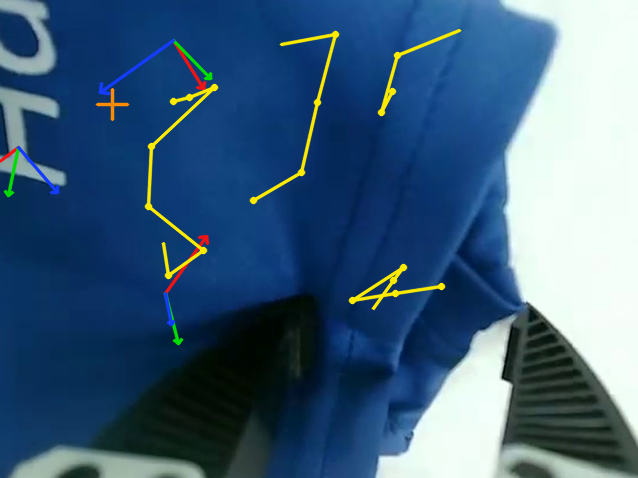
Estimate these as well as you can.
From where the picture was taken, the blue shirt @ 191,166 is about 10.8 cm away.
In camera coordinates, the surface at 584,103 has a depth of 9.5 cm.
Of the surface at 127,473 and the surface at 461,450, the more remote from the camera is the surface at 461,450.
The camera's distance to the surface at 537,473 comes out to 7.4 cm.
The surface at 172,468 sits 7.5 cm from the camera.
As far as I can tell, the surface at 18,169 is 11.1 cm from the camera.
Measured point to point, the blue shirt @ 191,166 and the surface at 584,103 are 7.7 cm apart.
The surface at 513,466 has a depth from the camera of 7.6 cm.
